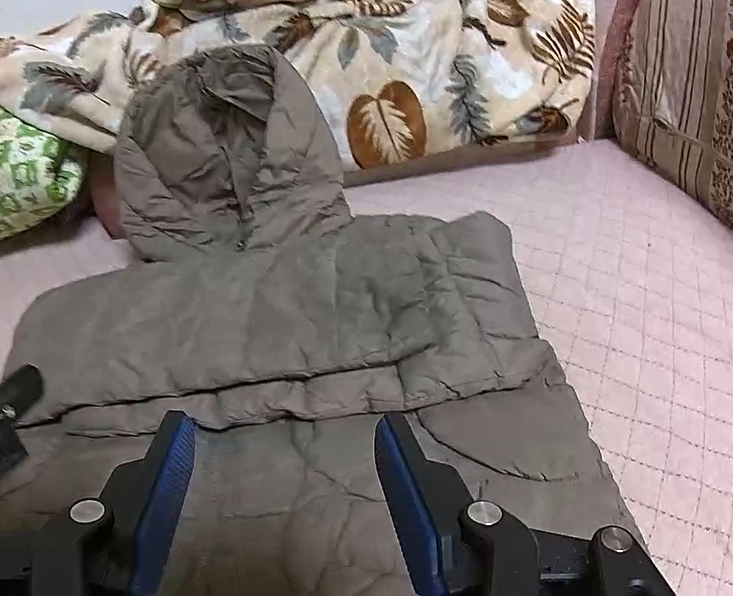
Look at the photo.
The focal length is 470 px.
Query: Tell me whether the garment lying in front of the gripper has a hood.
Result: Yes, it has a hood.
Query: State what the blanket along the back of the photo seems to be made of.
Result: It seems to be made of a soft, plush fleece fabric.
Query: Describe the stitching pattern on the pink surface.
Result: A quilted grid of diamonds or squares
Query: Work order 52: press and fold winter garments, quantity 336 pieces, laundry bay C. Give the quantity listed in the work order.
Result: The work order lists 336 pieces.
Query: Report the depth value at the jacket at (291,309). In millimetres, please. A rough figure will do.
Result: About 365 millimeters.
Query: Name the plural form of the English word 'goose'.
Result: Geese
